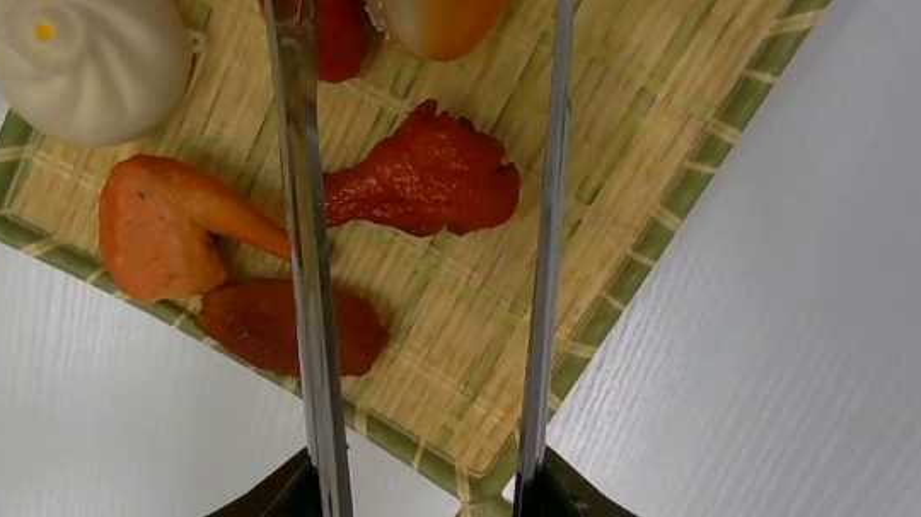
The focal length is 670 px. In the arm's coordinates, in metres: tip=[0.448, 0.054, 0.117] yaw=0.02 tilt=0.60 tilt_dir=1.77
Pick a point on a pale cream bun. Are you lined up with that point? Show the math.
Pale cream bun: pixel (81, 38)
Going straight down, the gripper lands at: (457, 348)
Error right in the image ≈ -0.103 m
Error up in the image ≈ 0.094 m
Image right, in the arm's axes = (cos(yaw), sin(yaw)) = (cos(0.02), sin(0.02)) = (1.000, 0.020)
Image up, in the arm's axes = (-sin(yaw), cos(yaw)) = (-0.020, 1.000)
Move = error right × image right + error up × image up = -0.103 × (1.000, 0.020) + 0.094 × (-0.020, 1.000) = (-0.105, 0.092) m
Target = tip + move = (0.448, 0.054) + (-0.105, 0.092) = (0.343, 0.146) m
Distance to move = √((-0.105)² + 0.092²) = 0.140 m
Lined up (within 0.02 m)? 0.140 ≥ 0.02, so no
